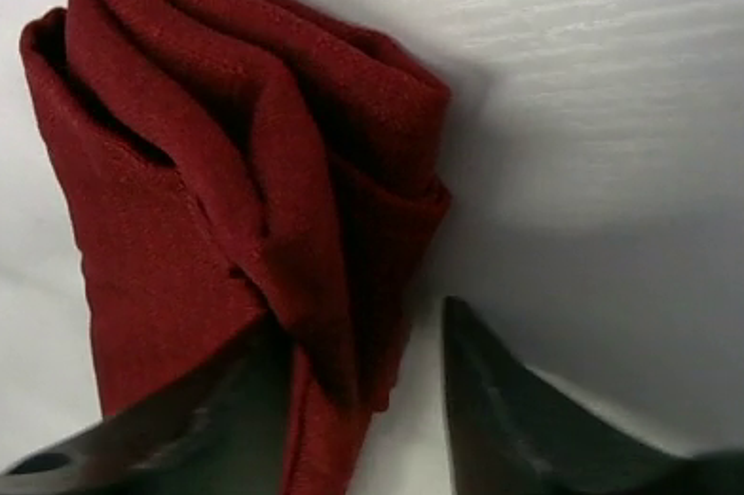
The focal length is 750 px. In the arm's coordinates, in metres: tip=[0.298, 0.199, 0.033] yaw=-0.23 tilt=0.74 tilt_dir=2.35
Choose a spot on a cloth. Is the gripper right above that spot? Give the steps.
Cloth: pixel (243, 141)
Spot straight below the gripper: (366, 320)
Offset right in the picture ≈ -0.018 m
Offset up in the picture ≈ 0.038 m
Picture right, in the arm's axes = (cos(yaw), sin(yaw)) = (cos(-0.23), sin(-0.23)) = (0.974, -0.228)
Picture up, in the arm's axes = (-sin(yaw), cos(yaw)) = (0.228, 0.974)
Move = offset right × picture right + offset up × picture up = -0.018 × (0.974, -0.228) + 0.038 × (0.228, 0.974) = (-0.009, 0.041) m
New position = tip + move = (0.298, 0.199) + (-0.009, 0.041) = (0.289, 0.240) m
Length of the move = √((-0.009)² + 0.041²) = 0.042 m
Lined up (within 0.02 m)? 0.042 ≥ 0.02, so no
